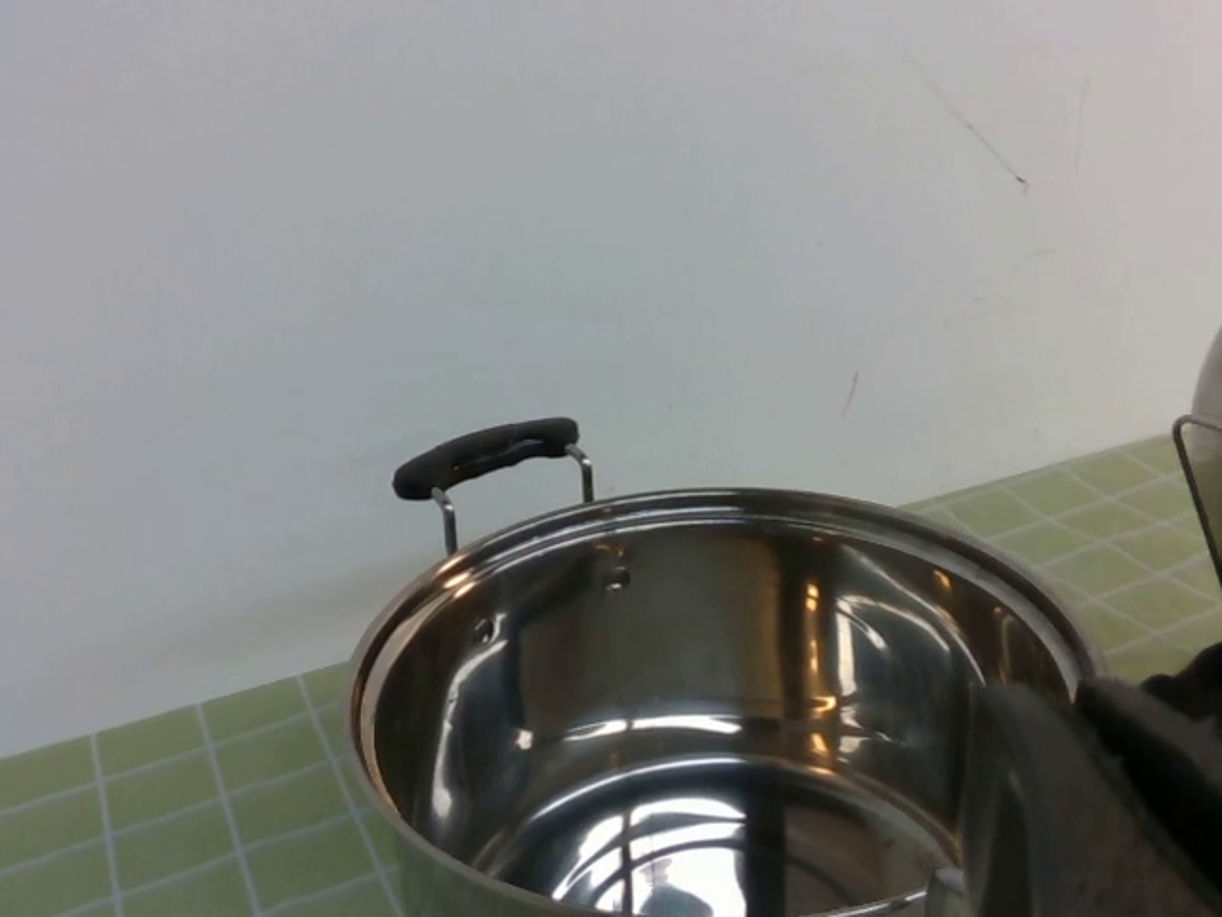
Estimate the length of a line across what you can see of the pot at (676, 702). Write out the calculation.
Actual size ≈ 23.1 cm
Edges: (354, 667), (1095, 667)
Size in the image = 1095 - 354 = 741 px
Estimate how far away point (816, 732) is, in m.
0.470
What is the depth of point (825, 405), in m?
0.666
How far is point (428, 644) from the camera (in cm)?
40.7
